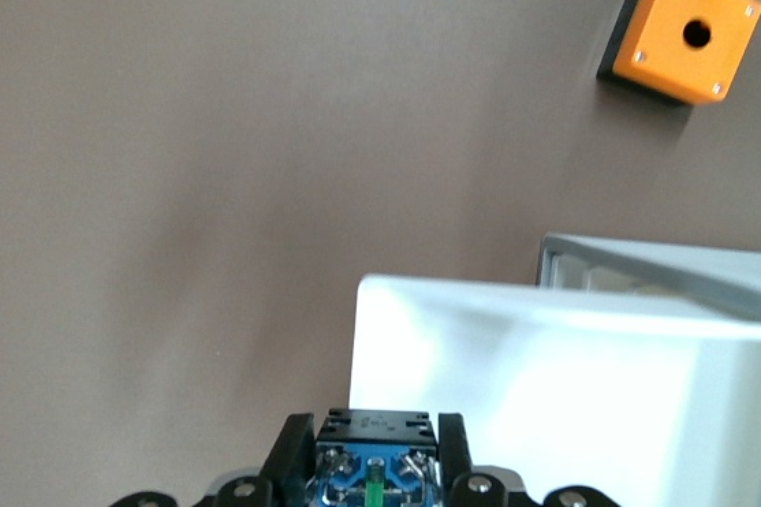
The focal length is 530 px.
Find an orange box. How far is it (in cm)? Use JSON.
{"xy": [683, 30], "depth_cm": 37.7}
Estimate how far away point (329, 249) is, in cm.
44.6
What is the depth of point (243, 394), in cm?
46.1
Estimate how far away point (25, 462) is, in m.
0.459
